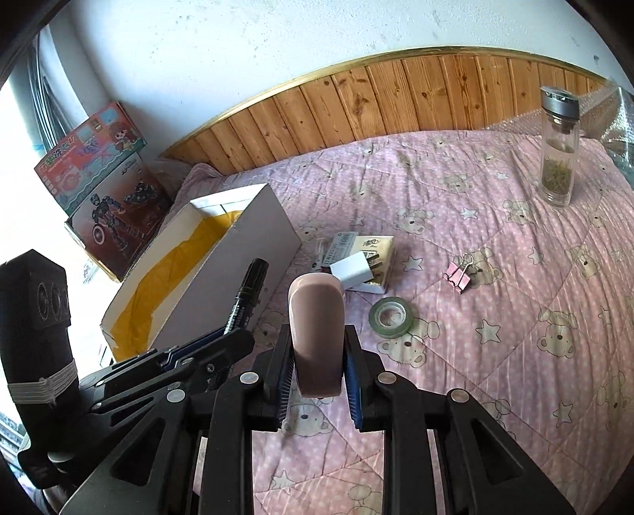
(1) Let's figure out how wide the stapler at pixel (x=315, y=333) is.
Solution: Roughly 2.2 centimetres.
